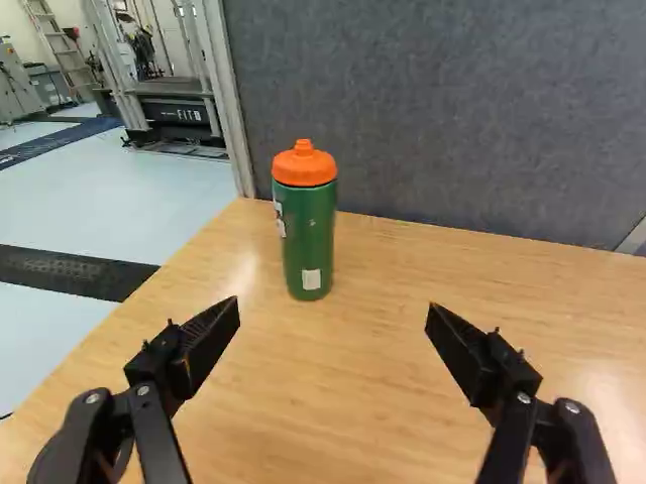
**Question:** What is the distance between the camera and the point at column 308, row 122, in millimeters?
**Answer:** Roughly 473 mm.

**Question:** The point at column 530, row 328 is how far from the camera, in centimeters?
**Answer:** Roughly 34.2 cm.

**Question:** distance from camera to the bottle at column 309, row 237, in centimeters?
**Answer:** Roughly 28.2 cm.

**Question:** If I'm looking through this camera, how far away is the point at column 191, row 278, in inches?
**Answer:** Roughly 15.5 in.

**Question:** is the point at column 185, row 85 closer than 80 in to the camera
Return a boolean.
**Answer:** False

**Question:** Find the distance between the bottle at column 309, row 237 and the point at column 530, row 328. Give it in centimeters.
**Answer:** Roughly 34.2 cm.

